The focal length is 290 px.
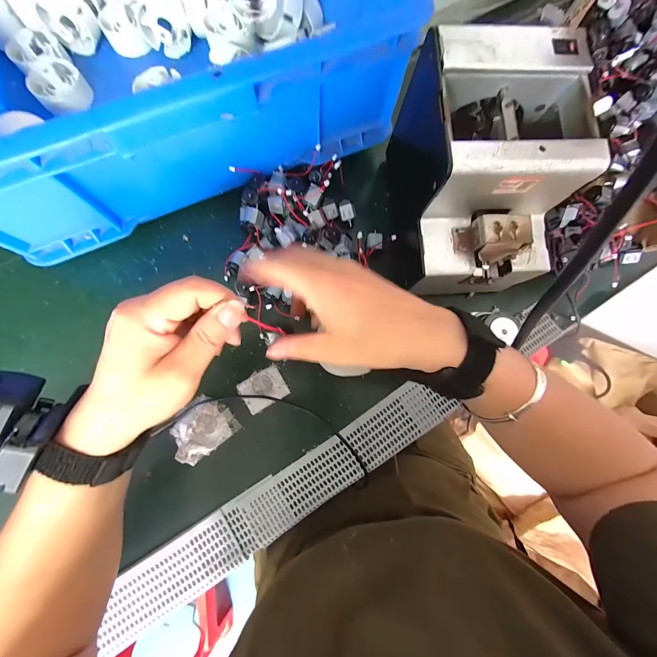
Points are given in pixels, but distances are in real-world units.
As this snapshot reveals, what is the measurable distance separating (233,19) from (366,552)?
52.1 centimetres

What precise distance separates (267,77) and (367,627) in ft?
1.203

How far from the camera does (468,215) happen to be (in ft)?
0.893

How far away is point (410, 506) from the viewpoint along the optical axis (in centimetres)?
33.2

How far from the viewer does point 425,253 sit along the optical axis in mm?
267

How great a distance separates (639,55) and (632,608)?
22.00 inches

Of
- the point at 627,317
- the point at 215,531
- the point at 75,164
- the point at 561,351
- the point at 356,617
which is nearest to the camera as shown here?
the point at 356,617

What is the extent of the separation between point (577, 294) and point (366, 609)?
0.385 m

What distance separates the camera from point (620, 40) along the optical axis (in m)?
0.349

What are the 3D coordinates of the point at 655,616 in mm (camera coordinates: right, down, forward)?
(164, 144, 146)

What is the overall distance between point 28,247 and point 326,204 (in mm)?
299

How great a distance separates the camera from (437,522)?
0.236m

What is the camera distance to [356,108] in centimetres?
29.2

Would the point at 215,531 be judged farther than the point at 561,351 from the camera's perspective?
No

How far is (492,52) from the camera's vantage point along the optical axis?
0.722 feet

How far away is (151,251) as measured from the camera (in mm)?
323

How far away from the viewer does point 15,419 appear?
0.148 metres

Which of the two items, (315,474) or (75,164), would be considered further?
(315,474)

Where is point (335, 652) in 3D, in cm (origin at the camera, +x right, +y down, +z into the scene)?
(0.4, 18.3, 16.5)

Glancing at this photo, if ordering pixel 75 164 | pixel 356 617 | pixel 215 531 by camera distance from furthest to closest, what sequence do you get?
1. pixel 215 531
2. pixel 75 164
3. pixel 356 617

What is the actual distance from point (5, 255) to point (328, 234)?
0.339 metres

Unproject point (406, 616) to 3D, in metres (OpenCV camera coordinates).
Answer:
(0.046, 0.169, 0.172)
